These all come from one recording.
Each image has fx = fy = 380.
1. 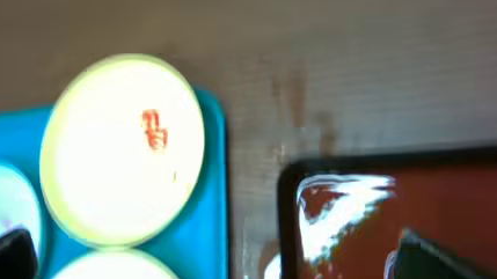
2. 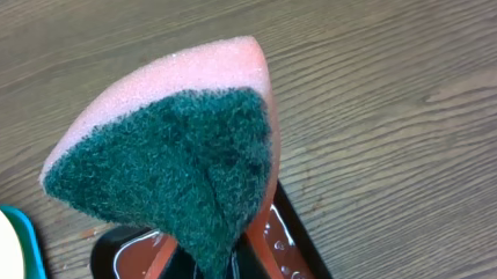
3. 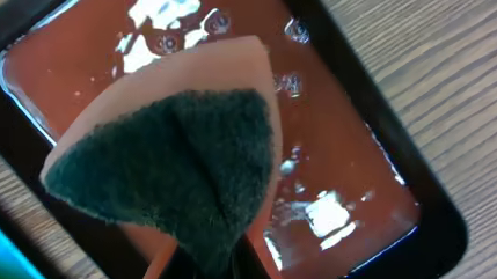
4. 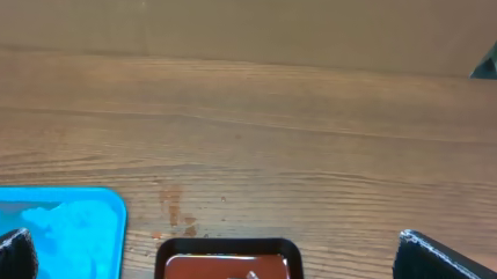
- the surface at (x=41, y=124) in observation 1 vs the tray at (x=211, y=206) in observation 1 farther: surface at (x=41, y=124) in observation 1
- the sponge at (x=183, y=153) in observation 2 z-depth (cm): 7.7
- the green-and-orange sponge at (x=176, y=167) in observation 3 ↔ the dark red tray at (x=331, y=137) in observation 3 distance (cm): 18.5
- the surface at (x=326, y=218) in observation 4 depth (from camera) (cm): 58.1
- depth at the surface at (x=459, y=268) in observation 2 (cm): 36.7
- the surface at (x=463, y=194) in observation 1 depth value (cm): 29.8
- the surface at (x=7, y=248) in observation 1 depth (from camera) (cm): 8.0
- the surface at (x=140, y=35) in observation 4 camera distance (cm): 72.0
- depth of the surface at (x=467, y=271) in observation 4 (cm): 7.6
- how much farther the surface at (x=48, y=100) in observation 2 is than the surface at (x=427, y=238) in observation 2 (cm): 6.3
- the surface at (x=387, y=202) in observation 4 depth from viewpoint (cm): 60.7
